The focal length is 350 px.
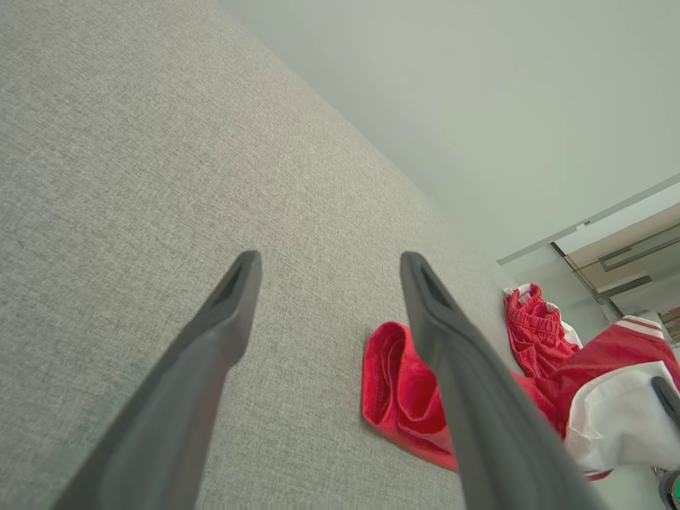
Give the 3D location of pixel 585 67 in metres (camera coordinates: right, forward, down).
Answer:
(0.428, 0.604, -0.327)

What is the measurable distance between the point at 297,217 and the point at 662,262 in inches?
133.16

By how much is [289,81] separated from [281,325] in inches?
10.10

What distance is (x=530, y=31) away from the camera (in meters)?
0.57

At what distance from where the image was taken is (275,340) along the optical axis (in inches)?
7.42

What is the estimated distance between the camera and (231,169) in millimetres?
213

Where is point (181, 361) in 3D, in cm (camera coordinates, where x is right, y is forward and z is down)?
(-3.2, 6.9, 2.2)

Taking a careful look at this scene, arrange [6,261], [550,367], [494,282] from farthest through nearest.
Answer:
[494,282]
[550,367]
[6,261]

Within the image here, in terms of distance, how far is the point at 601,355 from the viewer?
359 mm

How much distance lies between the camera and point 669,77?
23.51 inches

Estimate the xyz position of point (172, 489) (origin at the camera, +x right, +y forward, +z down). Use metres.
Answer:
(-0.027, 0.055, 0.039)

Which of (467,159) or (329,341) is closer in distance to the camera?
(329,341)

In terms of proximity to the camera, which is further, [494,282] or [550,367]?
[494,282]

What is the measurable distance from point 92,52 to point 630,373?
1.531 feet

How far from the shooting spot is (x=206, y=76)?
239mm

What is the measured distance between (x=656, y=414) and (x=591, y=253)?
2.97 m

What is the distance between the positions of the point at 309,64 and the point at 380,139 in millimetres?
203

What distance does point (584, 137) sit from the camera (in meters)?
0.69

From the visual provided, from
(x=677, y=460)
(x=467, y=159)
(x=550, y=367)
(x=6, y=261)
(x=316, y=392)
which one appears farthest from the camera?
(x=467, y=159)

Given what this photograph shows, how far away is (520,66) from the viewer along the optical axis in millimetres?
613

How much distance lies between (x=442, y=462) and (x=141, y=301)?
0.710 feet

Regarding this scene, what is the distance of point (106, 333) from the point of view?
135 millimetres

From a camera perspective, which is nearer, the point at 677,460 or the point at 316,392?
the point at 316,392
